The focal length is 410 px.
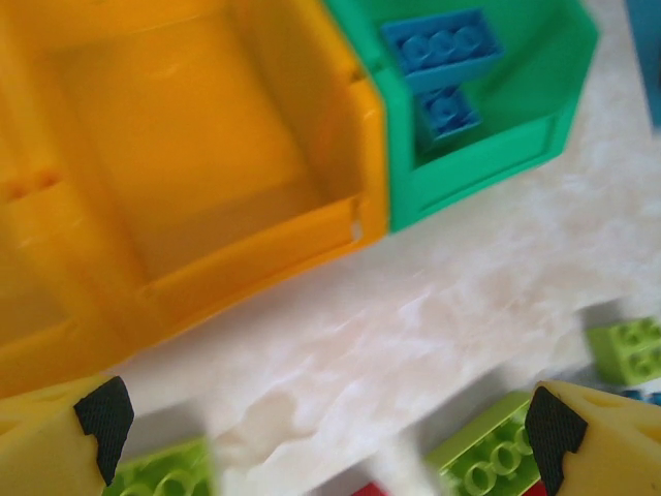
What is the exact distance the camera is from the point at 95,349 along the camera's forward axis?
15.1cm

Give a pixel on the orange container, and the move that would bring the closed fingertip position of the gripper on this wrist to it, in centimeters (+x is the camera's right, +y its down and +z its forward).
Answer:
(207,155), offset (-6.3, -8.6, 12.4)

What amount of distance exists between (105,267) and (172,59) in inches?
5.79

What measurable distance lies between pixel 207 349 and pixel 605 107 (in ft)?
1.019

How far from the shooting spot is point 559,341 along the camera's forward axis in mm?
233

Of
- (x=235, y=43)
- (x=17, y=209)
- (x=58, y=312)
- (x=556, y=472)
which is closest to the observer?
(x=556, y=472)

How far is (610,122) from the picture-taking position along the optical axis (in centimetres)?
28.3

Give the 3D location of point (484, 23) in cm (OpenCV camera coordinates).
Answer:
(8.7, -12.3, 21.7)

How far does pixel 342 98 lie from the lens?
0.161m

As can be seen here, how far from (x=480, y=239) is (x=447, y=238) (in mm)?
21

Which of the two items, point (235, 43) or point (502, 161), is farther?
point (235, 43)

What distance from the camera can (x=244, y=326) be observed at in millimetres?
202

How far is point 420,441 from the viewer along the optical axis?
204mm

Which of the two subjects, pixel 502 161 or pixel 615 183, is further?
pixel 615 183

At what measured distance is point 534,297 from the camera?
0.237m

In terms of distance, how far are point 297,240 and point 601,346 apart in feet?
0.610

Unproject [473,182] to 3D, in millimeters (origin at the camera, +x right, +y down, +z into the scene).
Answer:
(77, -35, 208)

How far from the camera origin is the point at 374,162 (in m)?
0.169
